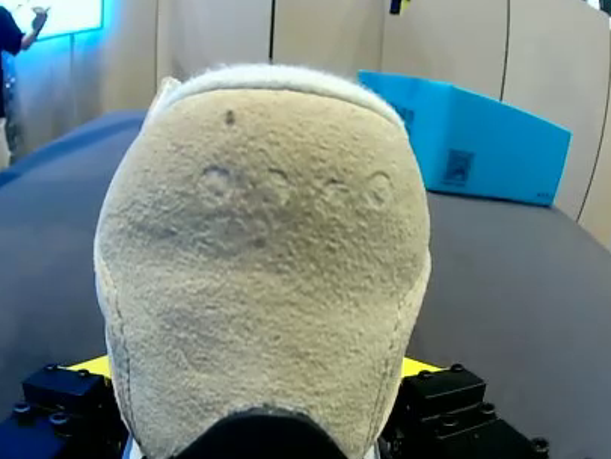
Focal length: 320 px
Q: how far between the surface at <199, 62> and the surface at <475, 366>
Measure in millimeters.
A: About 1895 mm.
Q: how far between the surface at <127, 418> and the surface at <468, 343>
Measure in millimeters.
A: About 184 mm.
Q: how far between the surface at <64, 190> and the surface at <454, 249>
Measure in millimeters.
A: About 412 mm.
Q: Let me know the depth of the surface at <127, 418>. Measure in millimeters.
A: About 55 mm.
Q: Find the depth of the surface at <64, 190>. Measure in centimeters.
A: About 28.1 cm.
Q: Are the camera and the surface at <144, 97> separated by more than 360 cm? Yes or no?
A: No.
